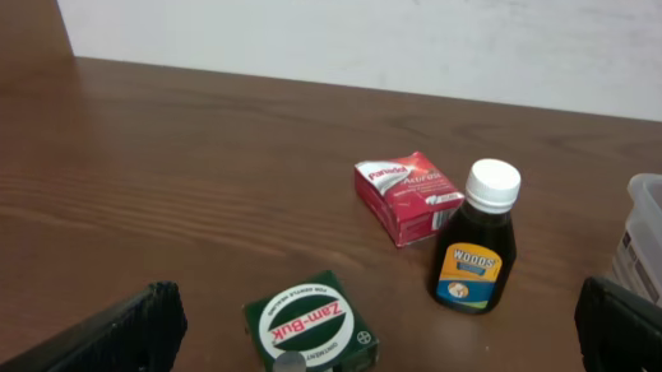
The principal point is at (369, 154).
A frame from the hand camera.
**Describe the red-and-white packet's position with the gripper's fingertips as the reference point: three values x, y, z in inches, camera axes x right, y down, z forward.**
(1.2, -0.1, 10.1)

